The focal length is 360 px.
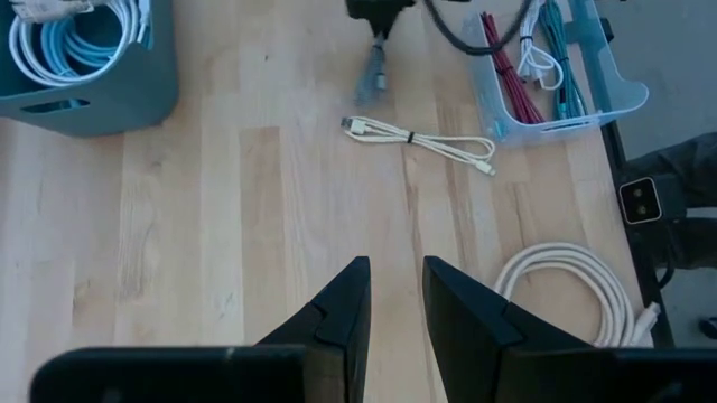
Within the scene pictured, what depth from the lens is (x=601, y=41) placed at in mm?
409

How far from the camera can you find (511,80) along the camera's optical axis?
0.413 meters

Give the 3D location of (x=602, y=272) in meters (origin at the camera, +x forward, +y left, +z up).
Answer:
(0.379, -0.254, -0.071)

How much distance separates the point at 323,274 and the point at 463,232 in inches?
6.27

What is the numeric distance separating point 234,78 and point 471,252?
0.350 m

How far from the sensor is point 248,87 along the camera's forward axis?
444mm

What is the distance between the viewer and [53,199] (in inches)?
16.52

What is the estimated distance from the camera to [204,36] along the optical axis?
463mm

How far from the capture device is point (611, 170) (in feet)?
1.337

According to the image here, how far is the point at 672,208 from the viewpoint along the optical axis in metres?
0.345

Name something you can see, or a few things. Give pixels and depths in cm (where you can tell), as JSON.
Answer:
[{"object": "thin white cable", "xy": [420, 141]}, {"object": "grey strip", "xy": [373, 73], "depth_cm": 44.1}, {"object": "clear tray", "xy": [550, 67]}]

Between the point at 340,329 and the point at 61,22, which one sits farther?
the point at 61,22

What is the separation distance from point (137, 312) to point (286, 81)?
0.313 meters

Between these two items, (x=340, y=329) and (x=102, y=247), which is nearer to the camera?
(x=340, y=329)

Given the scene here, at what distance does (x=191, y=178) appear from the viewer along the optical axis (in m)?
0.420

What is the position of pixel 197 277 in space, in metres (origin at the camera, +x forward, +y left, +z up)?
(0.395, 0.179, -0.078)

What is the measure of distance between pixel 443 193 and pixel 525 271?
0.392 ft

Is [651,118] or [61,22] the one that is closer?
[61,22]
